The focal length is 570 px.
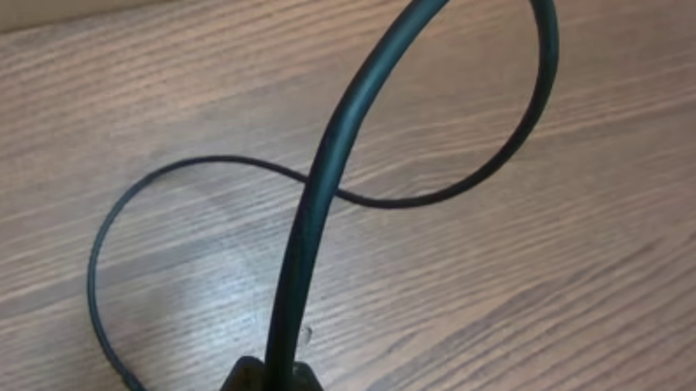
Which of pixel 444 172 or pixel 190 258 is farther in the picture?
pixel 444 172

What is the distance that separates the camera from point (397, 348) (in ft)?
1.152

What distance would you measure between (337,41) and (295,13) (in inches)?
1.39

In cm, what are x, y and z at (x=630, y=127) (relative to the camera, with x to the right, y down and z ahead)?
(20.6, -5.1, 44.5)

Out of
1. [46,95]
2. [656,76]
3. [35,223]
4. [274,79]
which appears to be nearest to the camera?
[35,223]

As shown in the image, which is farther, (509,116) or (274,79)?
(509,116)

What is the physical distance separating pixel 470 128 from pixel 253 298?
0.191 meters

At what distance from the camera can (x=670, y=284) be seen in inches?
16.42

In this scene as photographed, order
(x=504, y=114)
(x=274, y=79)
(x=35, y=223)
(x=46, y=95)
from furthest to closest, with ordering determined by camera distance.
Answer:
(x=504, y=114) → (x=274, y=79) → (x=46, y=95) → (x=35, y=223)

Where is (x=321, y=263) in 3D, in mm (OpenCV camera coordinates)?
(-17, 42, 352)

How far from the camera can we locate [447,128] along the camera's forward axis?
0.402 metres

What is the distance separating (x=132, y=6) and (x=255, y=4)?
8.3 cm

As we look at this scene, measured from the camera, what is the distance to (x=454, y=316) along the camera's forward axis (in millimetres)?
367

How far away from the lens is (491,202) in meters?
0.396

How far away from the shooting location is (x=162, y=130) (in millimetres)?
345

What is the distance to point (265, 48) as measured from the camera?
0.380 metres

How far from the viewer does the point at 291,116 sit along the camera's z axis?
0.372m

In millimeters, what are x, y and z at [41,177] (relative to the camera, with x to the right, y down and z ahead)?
(-181, -10, 318)

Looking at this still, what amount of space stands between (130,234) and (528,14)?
1.090ft

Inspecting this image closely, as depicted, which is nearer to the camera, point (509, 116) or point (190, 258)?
point (190, 258)

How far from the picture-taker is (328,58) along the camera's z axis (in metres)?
0.391

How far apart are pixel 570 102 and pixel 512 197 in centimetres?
9.3

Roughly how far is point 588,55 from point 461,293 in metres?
0.217
